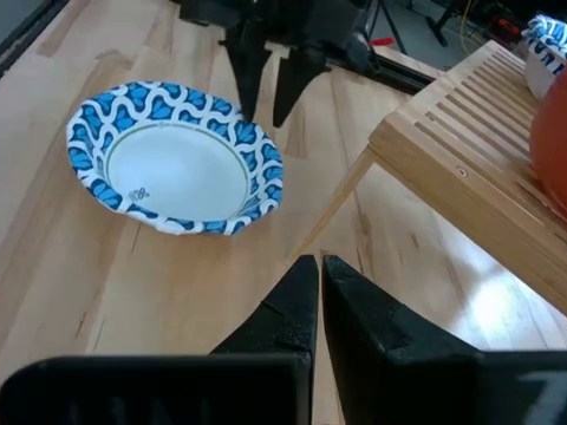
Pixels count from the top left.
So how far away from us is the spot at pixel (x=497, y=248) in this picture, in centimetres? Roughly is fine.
~22 cm
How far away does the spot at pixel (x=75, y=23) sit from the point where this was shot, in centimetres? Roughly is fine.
~45 cm
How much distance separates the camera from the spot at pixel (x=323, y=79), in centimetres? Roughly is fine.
~61 cm
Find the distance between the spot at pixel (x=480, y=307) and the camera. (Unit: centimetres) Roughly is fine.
~41 cm
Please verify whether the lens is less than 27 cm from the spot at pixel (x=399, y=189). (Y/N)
N
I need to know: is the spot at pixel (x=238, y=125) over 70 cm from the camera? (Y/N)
N
